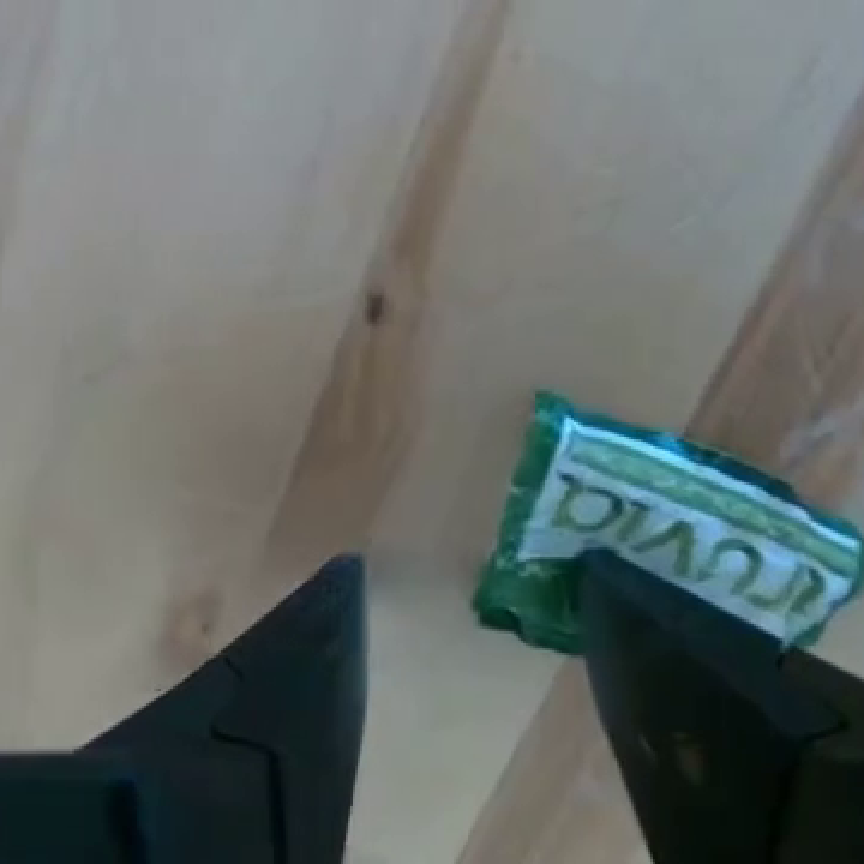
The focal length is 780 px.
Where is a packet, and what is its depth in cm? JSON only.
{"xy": [670, 550], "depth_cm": 10.1}
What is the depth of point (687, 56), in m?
0.089
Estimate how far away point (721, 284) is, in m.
0.097
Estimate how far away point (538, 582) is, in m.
0.106
